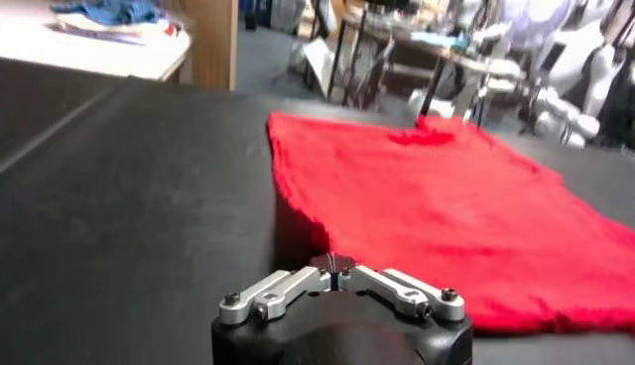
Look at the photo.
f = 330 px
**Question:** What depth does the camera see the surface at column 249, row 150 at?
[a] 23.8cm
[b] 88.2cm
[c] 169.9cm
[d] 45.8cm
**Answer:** [d] 45.8cm

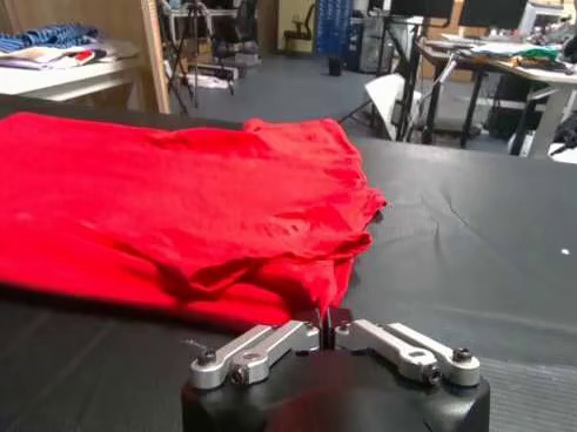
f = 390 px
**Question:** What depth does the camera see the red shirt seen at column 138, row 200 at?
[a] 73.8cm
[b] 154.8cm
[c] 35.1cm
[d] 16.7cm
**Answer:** [c] 35.1cm

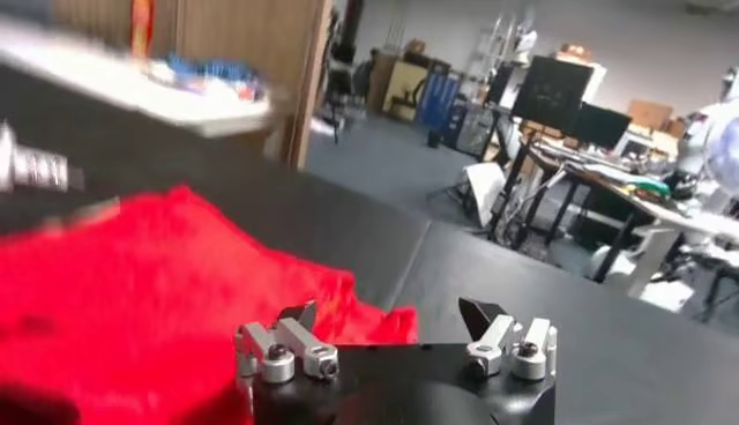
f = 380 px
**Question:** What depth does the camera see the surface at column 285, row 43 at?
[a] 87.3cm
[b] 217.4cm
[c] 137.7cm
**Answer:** [c] 137.7cm

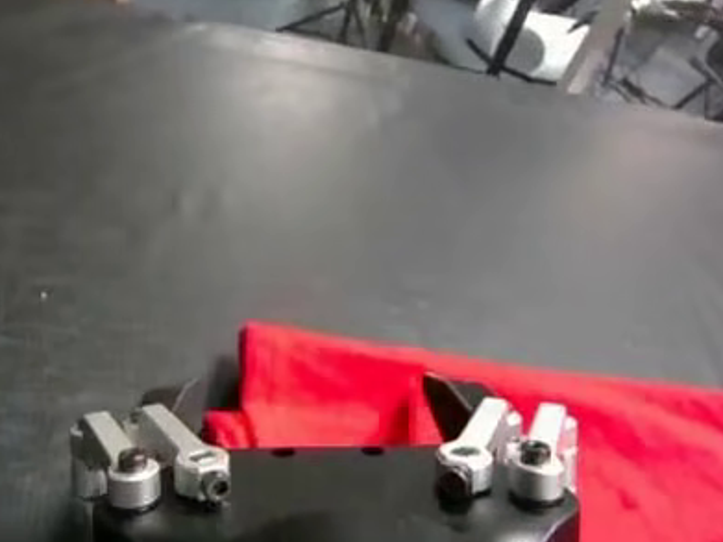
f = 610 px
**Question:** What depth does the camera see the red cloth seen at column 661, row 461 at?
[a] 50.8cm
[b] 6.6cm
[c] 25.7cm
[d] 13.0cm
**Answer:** [c] 25.7cm

